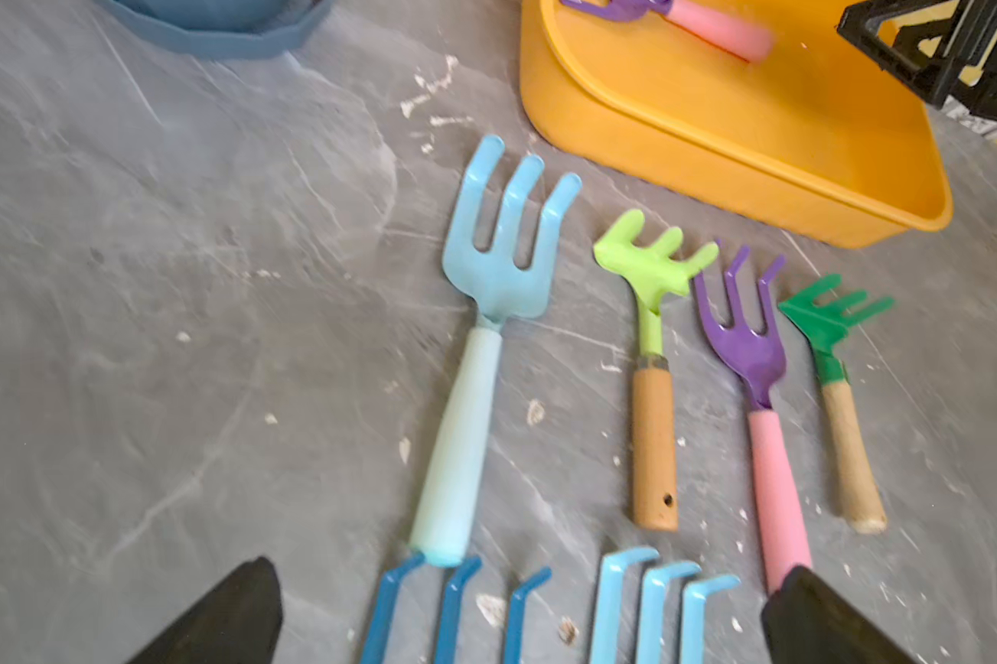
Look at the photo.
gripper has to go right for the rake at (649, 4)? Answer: yes
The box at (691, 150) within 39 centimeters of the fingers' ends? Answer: yes
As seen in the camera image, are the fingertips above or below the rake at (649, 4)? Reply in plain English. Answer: The fingertips appear below the rake at (649, 4) in the camera image.
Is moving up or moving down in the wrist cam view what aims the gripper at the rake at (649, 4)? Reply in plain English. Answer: For the fingers to point right at the rake at (649, 4), the wrist-cam view says move up.
